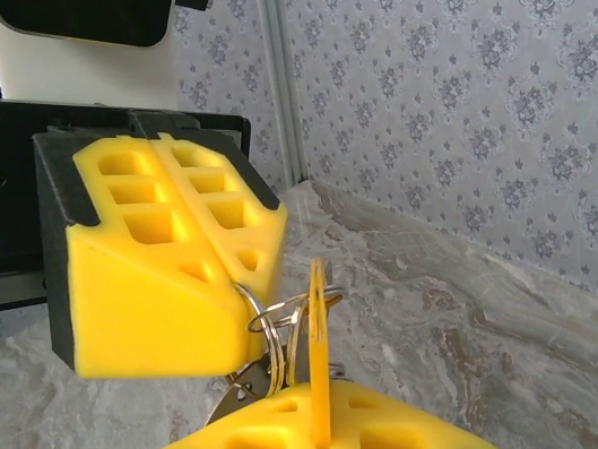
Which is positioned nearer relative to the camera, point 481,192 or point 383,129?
point 481,192

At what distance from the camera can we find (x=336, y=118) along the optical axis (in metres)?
0.854

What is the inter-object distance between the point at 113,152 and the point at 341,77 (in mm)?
738

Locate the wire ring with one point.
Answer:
[262,319]

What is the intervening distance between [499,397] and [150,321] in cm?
48.8

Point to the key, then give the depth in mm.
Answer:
(317, 328), 80 mm

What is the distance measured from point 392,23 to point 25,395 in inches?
28.47

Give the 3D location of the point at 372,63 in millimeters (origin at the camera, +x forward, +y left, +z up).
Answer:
(730, -122, 265)

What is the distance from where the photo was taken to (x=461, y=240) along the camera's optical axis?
716mm

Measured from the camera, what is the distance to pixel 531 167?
59.3 cm

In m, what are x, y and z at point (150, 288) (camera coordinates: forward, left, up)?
(0.084, 0.028, -0.012)

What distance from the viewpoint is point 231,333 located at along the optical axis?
8.3 cm

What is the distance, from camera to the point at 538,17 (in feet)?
1.675

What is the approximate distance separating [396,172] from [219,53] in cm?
38.2

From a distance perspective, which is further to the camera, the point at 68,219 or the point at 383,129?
the point at 383,129

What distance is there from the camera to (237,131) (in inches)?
6.71

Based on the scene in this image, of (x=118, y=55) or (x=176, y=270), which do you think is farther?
(x=118, y=55)

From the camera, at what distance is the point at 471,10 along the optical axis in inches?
22.35

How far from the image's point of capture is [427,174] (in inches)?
29.10
